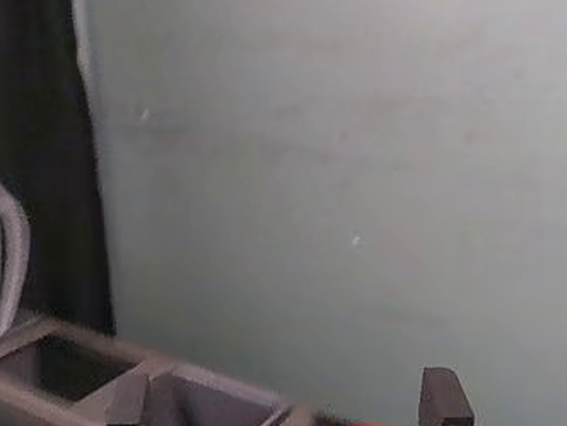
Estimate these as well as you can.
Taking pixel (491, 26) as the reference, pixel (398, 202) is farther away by 0.10m.
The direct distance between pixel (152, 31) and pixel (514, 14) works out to 0.47m.
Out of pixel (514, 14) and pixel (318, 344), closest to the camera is pixel (514, 14).
